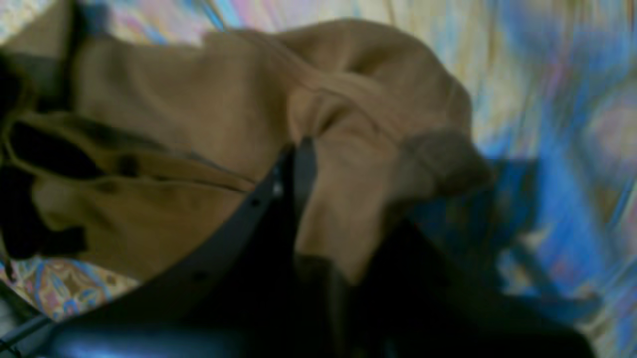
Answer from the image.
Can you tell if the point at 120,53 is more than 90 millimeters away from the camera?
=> yes
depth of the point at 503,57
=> Its depth is about 110 millimeters.
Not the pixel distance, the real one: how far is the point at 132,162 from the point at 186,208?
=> approx 37 millimeters
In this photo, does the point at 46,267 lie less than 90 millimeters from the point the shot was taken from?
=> no
